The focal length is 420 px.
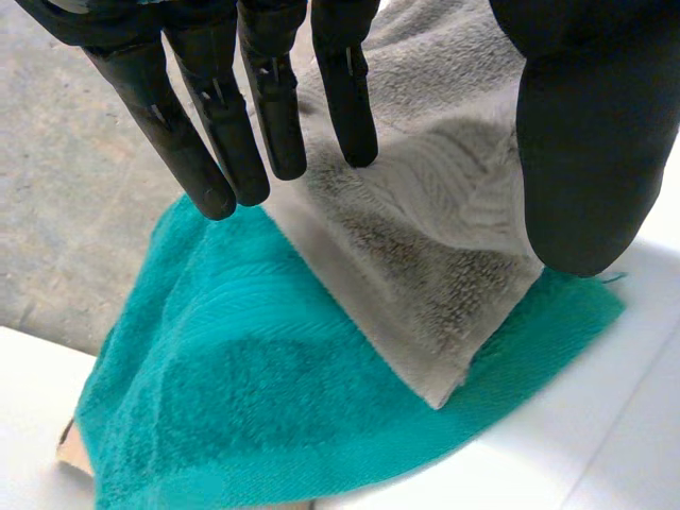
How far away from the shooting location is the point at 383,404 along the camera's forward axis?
16.2 cm

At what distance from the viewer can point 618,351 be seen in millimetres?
137

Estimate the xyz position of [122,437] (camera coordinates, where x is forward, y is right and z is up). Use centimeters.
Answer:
(21.4, -11.3, -9.3)

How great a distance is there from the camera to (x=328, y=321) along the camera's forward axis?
18.4 cm

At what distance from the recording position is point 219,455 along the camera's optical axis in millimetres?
160

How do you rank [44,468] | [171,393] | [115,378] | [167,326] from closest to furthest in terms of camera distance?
1. [171,393]
2. [167,326]
3. [115,378]
4. [44,468]

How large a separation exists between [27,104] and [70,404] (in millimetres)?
332

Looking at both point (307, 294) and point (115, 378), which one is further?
point (115, 378)

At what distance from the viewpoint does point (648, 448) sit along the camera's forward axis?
12.3 centimetres

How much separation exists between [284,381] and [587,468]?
10.9 cm

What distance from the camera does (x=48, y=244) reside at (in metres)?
0.510

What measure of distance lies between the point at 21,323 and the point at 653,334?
64.2 centimetres

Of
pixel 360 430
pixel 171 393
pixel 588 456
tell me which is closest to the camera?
pixel 588 456

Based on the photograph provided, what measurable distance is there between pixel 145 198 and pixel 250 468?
46.8cm

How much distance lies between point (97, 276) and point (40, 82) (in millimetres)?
235

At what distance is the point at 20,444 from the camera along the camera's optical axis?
361 millimetres

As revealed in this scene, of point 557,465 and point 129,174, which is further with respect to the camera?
point 129,174

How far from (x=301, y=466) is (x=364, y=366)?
0.147ft

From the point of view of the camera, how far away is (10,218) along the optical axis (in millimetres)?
486

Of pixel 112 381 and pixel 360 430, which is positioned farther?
pixel 112 381

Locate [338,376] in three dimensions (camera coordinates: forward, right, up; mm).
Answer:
(169, -1, -48)

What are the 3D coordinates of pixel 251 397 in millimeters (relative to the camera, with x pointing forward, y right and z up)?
(169, -36, -57)

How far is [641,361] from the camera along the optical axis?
133 millimetres
